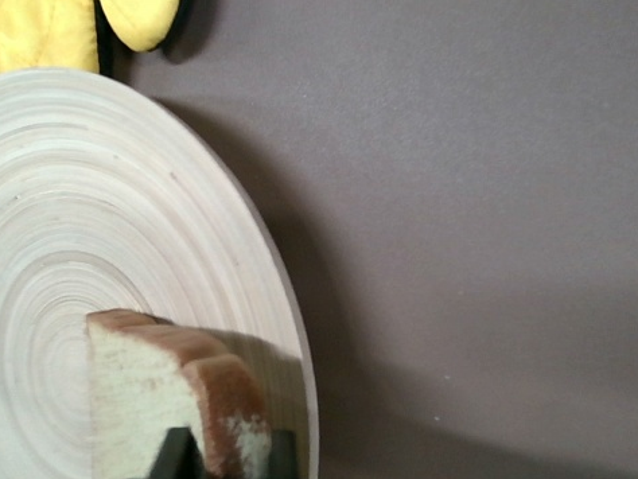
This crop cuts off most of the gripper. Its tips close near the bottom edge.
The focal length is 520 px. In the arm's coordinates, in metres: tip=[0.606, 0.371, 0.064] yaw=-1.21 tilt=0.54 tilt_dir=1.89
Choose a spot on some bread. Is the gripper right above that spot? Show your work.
Bread: pixel (170, 404)
Going straight down, the gripper lands at: (318, 400)
Gap right in the image: about -0.018 m
Gap up in the image: about 0.017 m
Image right, in the arm's axes = (cos(yaw), sin(yaw)) = (cos(-1.21), sin(-1.21)) = (0.353, -0.936)
Image up, in the arm's axes = (-sin(yaw), cos(yaw)) = (0.936, 0.353)
Move = gap right * image right + gap up * image up = -0.018 * (0.353, -0.936) + 0.017 * (0.936, 0.353) = (0.010, 0.023) m
New position = tip + move = (0.606, 0.371) + (0.010, 0.023) = (0.616, 0.394) m
Distance to move = sqrt(0.010^2 + 0.023^2) = 0.025 m
Lined up (within 0.02 m)? 0.025 >= 0.02, so no
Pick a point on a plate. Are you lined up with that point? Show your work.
Plate: pixel (8, 269)
Going straight down, the gripper lands at: (318, 400)
Gap right in the image: about -0.166 m
Gap up in the image: about 0.051 m
Image right, in the arm's axes = (cos(yaw), sin(yaw)) = (cos(-1.21), sin(-1.21)) = (0.353, -0.936)
Image up, in the arm's axes = (-sin(yaw), cos(yaw)) = (0.936, 0.353)
Move = gap right * image right + gap up * image up = -0.166 * (0.353, -0.936) + 0.051 * (0.936, 0.353) = (-0.011, 0.173) m
New position = tip + move = (0.606, 0.371) + (-0.011, 0.173) = (0.595, 0.544) m
Distance to move = sqrt((-0.011)^2 + 0.173^2) = 0.173 m
Lined up (within 0.02 m)? 0.173 >= 0.02, so no
